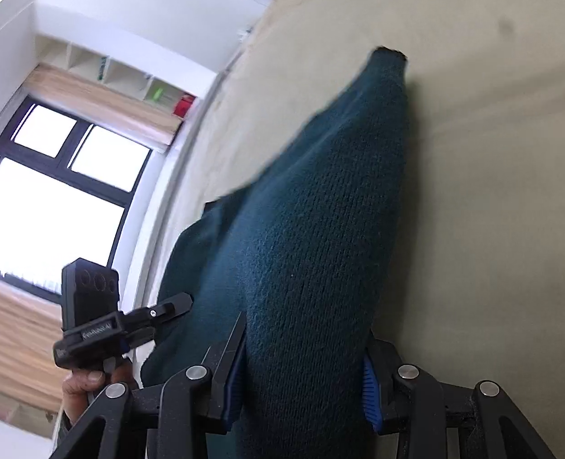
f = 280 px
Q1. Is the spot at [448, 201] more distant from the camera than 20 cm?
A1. No.

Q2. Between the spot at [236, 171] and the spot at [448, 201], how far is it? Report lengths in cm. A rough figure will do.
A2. 27 cm.

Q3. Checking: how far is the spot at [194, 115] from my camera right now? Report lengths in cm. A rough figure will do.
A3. 175 cm.

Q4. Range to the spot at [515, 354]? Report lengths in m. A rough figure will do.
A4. 0.06 m.

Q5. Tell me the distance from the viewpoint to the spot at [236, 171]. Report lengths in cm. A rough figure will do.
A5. 34 cm.

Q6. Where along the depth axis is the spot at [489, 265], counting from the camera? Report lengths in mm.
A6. 83 mm.

